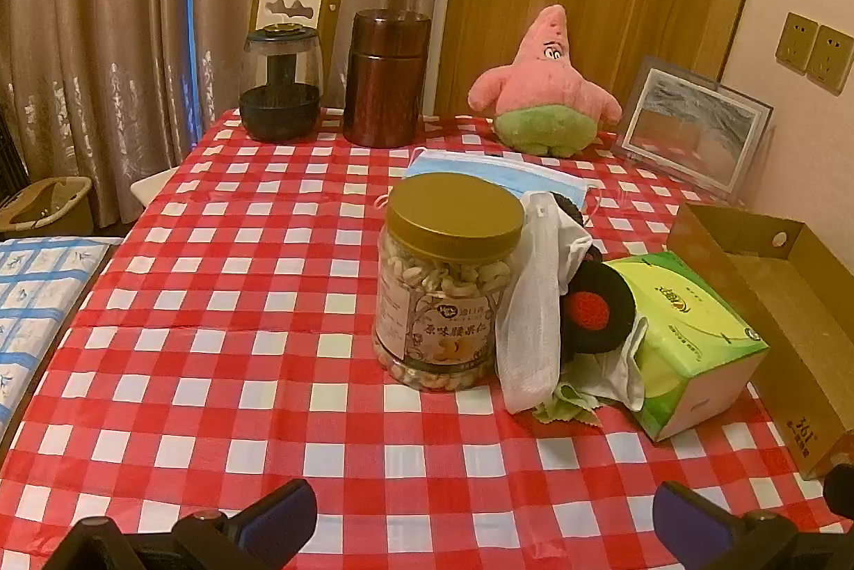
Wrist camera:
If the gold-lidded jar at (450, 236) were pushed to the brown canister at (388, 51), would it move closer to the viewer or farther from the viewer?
Farther
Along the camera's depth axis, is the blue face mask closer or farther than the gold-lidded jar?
Farther
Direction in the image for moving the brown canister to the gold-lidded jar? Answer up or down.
Down
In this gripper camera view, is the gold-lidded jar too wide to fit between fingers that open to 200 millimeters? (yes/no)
No
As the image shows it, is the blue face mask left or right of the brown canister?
Right
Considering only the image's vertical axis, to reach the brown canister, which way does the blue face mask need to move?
Up
